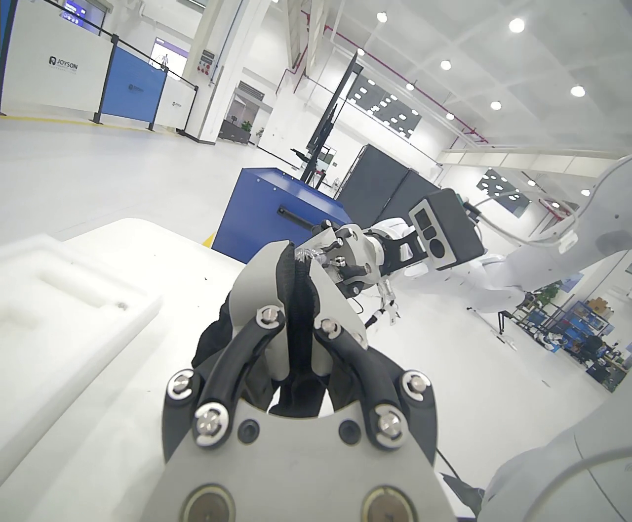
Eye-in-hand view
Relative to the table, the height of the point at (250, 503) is two hundred thirty-one millimetres.
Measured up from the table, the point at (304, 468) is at two hundred thirty-seven millimetres.
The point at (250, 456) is two hundred thirty-two millimetres above the table.
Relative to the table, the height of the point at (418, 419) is two hundred fifty-two millimetres.
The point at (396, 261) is two hundred fifty-seven millimetres above the table.
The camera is two hundred ninety-two millimetres above the table.
